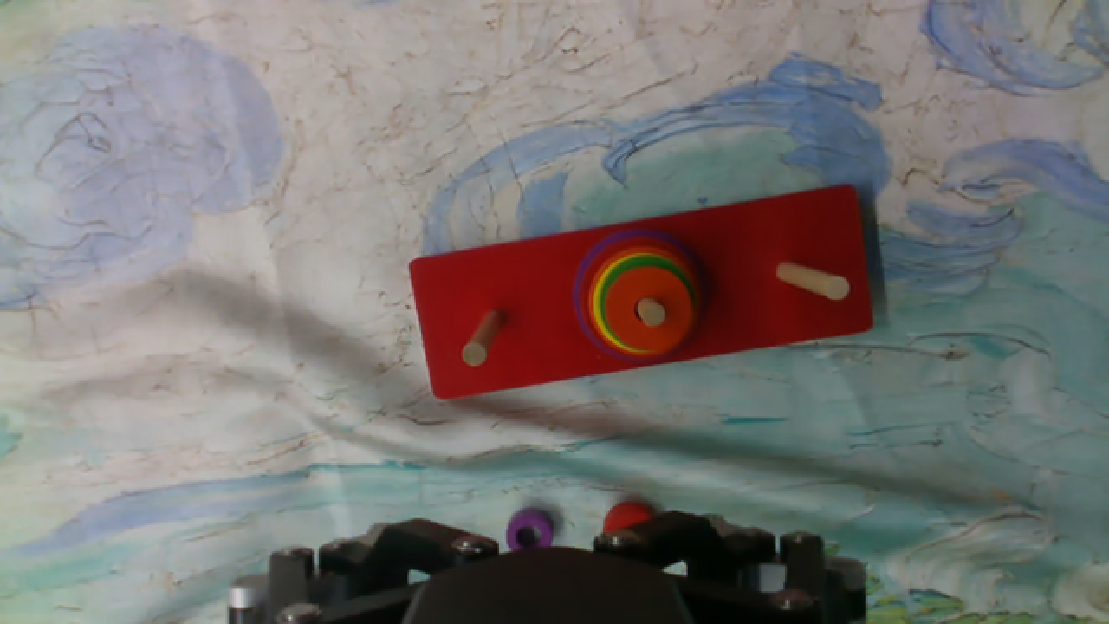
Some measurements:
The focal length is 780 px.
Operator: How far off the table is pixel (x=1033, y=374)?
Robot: Approximately 0.0 centimetres
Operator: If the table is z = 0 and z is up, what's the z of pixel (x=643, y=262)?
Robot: Approximately 4.2 centimetres
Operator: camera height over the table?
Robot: Approximately 32.1 centimetres
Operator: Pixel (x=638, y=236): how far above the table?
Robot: Approximately 1.9 centimetres
